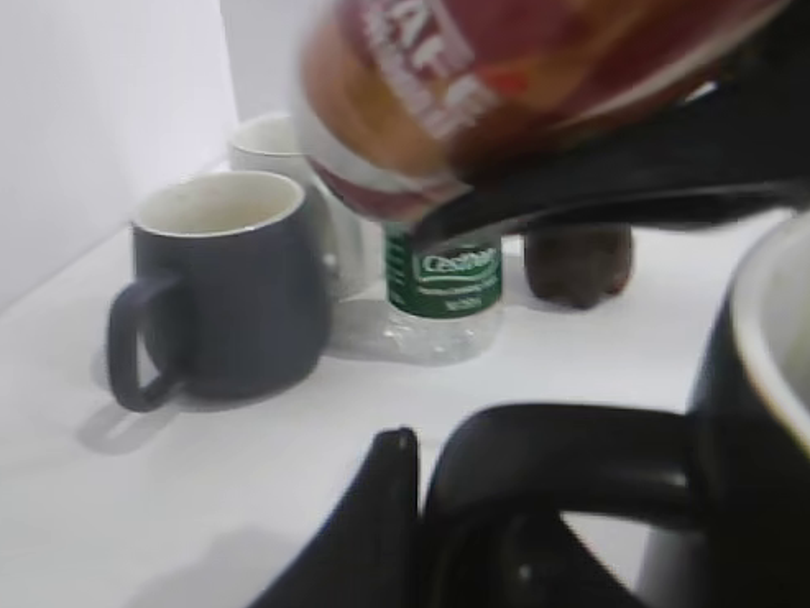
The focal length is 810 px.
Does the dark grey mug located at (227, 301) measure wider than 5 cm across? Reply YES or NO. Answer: YES
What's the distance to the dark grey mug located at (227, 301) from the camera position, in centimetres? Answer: Roughly 34.8 cm
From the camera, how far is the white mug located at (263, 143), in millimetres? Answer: Roughly 449 mm
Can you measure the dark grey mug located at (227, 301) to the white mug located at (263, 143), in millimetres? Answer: Roughly 132 mm
